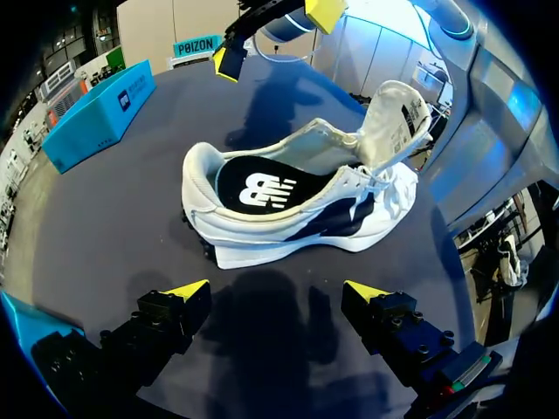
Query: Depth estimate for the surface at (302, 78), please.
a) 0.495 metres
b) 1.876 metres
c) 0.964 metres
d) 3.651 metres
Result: a
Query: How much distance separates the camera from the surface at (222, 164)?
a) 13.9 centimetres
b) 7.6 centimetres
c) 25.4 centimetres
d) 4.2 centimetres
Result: a
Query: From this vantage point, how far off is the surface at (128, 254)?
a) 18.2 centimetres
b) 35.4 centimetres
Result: a
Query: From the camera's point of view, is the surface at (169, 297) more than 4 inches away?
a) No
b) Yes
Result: a
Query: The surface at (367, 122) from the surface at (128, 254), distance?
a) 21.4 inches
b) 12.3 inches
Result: b
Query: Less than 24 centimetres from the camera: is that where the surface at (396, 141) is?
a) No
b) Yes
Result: b
